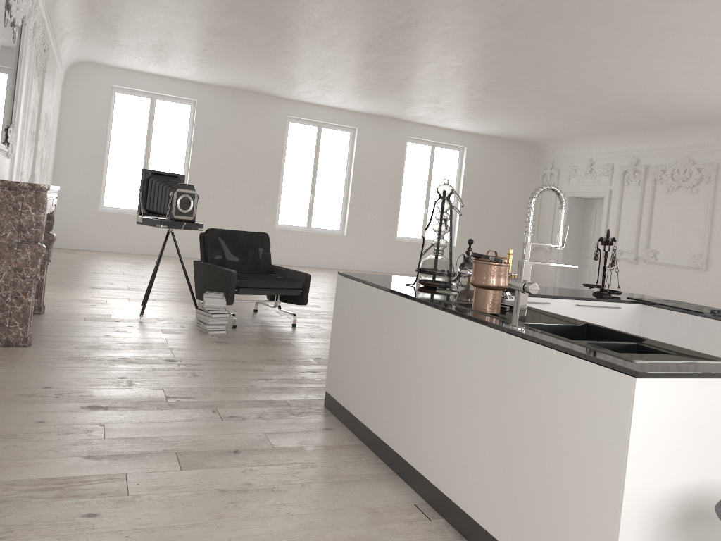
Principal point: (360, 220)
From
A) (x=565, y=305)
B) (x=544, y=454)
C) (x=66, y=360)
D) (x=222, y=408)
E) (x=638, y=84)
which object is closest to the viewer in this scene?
(x=544, y=454)

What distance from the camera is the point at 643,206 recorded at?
1368 centimetres

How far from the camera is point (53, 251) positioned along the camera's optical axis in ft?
38.5

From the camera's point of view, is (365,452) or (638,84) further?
(638,84)

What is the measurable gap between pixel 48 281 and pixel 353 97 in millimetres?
7363

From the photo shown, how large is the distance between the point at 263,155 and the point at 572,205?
7.88 metres

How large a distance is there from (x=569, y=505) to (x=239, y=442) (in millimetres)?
1841

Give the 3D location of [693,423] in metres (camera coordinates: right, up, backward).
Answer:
(1.03, -0.63, -1.93)

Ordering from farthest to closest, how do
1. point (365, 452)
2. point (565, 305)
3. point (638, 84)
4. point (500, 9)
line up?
point (638, 84), point (500, 9), point (565, 305), point (365, 452)

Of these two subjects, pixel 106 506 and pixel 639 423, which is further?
pixel 106 506

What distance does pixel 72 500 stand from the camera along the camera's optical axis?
8.15ft

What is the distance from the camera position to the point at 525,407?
226 cm

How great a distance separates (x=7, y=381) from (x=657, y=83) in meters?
9.35

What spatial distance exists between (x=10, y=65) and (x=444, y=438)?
200 inches

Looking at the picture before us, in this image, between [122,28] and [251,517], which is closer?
[251,517]

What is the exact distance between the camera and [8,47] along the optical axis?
17.4ft

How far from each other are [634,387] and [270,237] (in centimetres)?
1286

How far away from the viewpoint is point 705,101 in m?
10.3

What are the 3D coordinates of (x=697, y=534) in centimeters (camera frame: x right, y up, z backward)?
(106, -99, -196)

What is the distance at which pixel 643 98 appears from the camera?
1061cm

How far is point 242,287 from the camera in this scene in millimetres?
6314

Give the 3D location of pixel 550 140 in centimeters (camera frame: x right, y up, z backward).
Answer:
(491, 207, -1606)

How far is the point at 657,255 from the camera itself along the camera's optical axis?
13193mm
